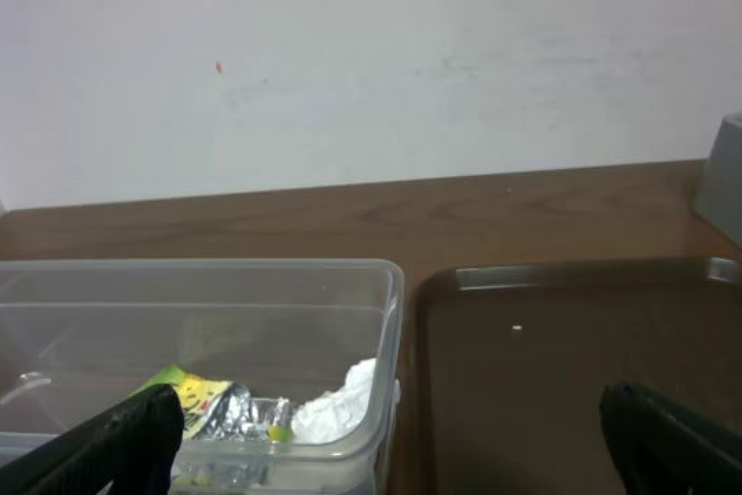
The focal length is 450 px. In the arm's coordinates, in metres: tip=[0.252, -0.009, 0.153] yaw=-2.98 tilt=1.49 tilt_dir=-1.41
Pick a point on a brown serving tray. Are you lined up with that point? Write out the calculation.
Brown serving tray: at (697, 327)
Going straight down, the gripper lands: below the image
Offset right in the image ≈ 0.223 m
Offset up in the image ≈ 0.191 m
Image right, in the arm's axes = (cos(yaw), sin(yaw)) = (cos(-2.98), sin(-2.98)) = (-0.987, -0.161)
Image up, in the arm's axes = (-sin(yaw), cos(yaw)) = (0.161, -0.987)
Move = offset right · image right + offset up · image up = 0.223 · (-0.987, -0.161) + 0.191 · (0.161, -0.987) = (-0.189, -0.224) m
Goal = tip + move = (0.252, -0.009) + (-0.189, -0.224) = (0.063, -0.233) m
Length of the move = √((-0.189)² + (-0.224)²) = 0.293 m
Lined up (within 0.02 m)? 0.293 ≥ 0.02, so no
